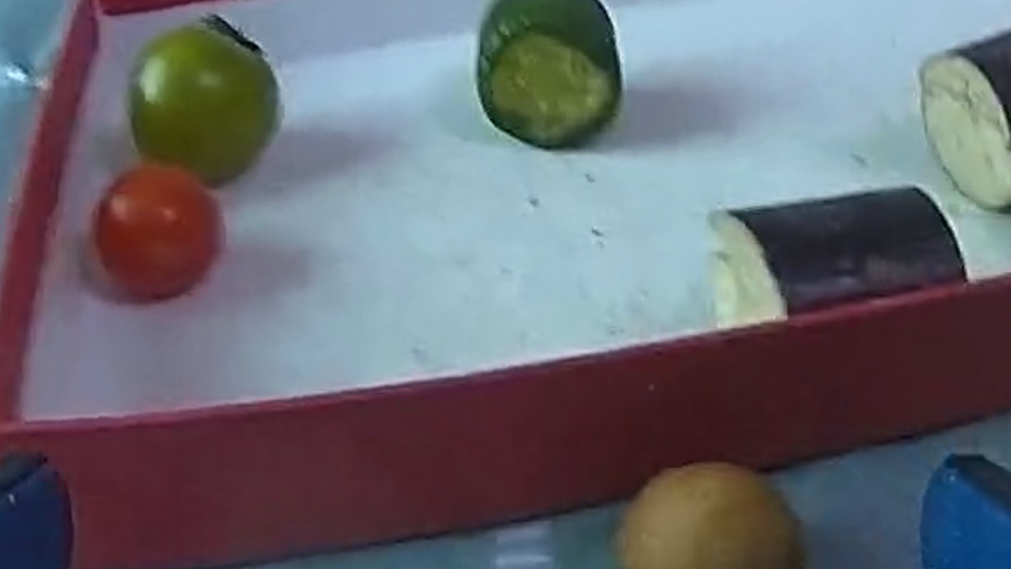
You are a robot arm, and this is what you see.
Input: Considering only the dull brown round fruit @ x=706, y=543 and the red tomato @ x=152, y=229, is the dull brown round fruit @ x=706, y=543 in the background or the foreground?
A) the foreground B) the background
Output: A) the foreground
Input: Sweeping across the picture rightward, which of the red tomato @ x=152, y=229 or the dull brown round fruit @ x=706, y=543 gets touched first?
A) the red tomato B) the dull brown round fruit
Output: A) the red tomato
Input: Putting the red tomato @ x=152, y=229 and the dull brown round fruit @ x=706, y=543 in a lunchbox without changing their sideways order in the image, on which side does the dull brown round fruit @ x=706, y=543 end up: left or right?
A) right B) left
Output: A) right
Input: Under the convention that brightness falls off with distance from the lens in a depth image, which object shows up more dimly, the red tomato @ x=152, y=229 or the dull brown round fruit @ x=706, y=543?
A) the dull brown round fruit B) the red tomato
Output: B) the red tomato
